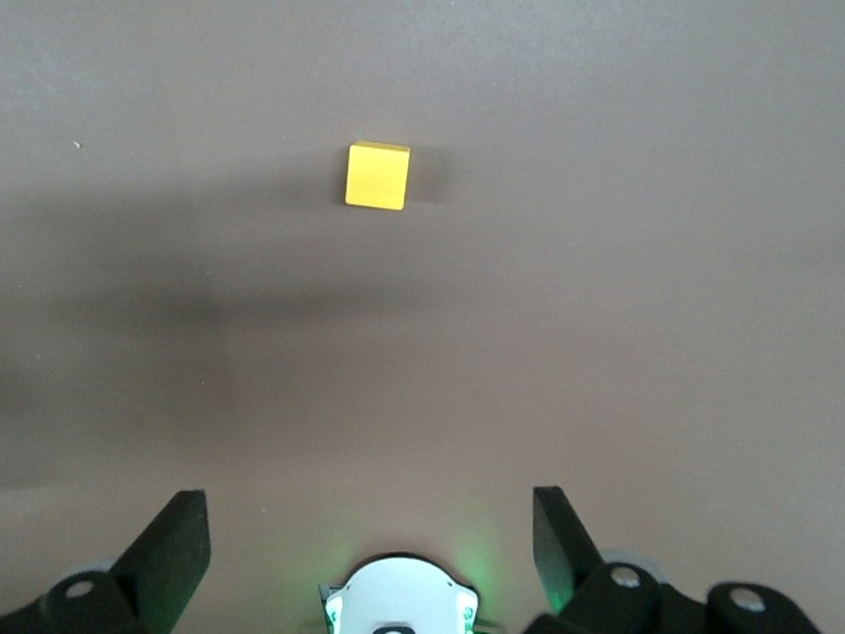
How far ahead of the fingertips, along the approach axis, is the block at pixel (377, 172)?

Ignoring sideways offset, the block at pixel (377, 172) is ahead of the fingertips along the tool axis by 0.322 metres.

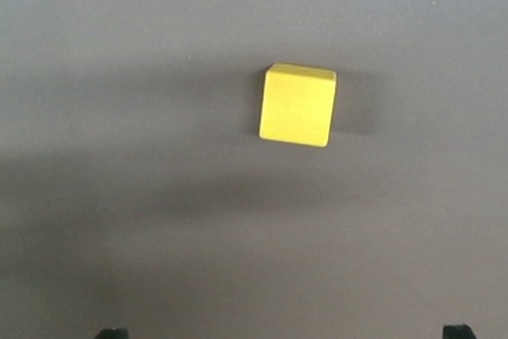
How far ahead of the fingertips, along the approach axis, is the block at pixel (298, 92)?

Ignoring sideways offset, the block at pixel (298, 92) is ahead of the fingertips along the tool axis by 0.225 metres.

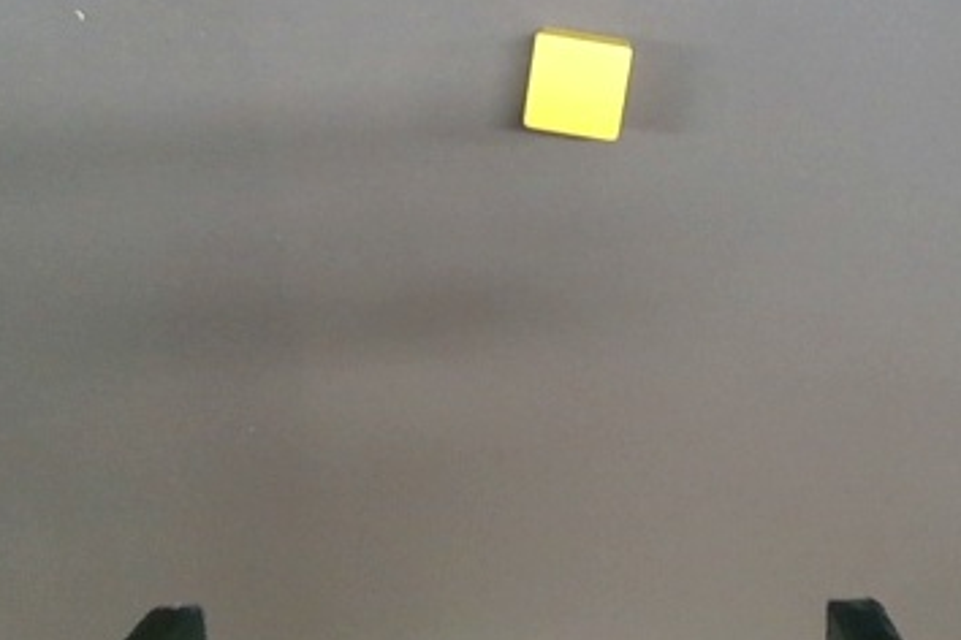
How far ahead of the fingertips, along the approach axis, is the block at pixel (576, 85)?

Ignoring sideways offset, the block at pixel (576, 85) is ahead of the fingertips along the tool axis by 0.397 metres.

